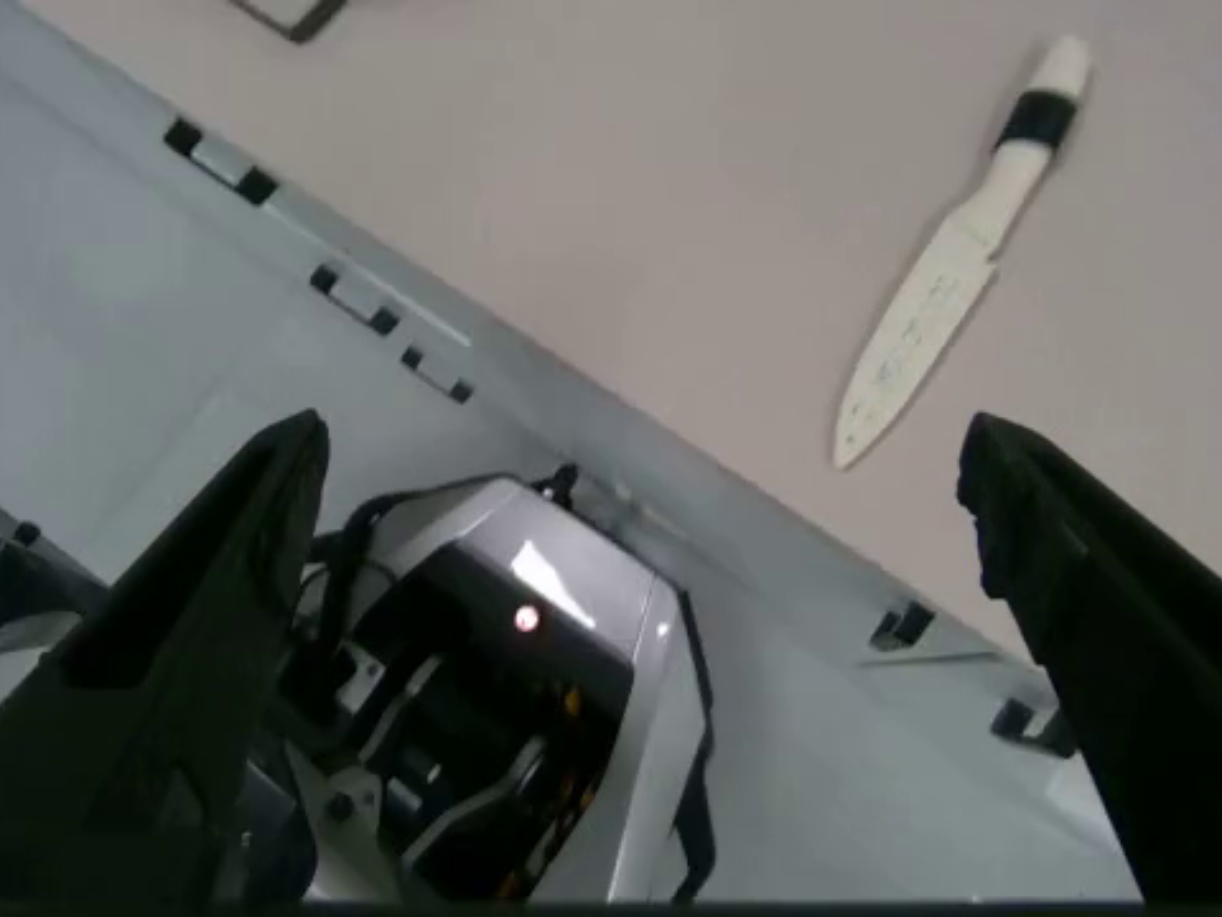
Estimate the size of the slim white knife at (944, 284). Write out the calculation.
Physical size: about 19.2 cm
Endpoints: (835, 459), (1089, 53)
Size in pixels = sqrt((1089 - 835)^2 + (459 - 53)^2) = 479 px
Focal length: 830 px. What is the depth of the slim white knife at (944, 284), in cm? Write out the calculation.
Distance = focal length * physical size / size in pixels = 830 * 19.2 / 479 = 33.3 cm
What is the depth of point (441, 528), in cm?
100.2
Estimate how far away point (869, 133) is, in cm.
34.2
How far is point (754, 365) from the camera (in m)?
0.335
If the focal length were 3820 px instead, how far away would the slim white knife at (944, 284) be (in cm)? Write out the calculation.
Distance = focal length * physical size / size in pixels = 3820 * 19.2 / 479 = 153.1 cm
